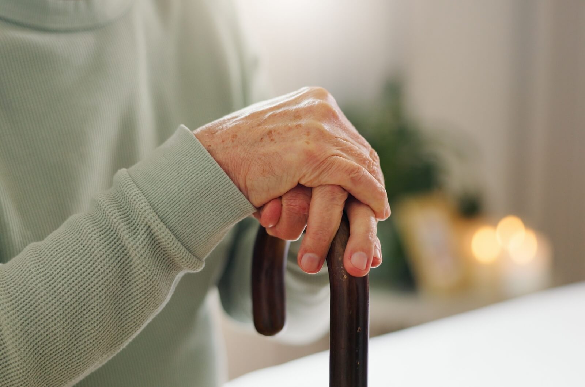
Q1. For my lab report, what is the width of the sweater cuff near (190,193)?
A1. 7.8 cm

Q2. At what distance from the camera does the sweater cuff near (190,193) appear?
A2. 55.0 cm

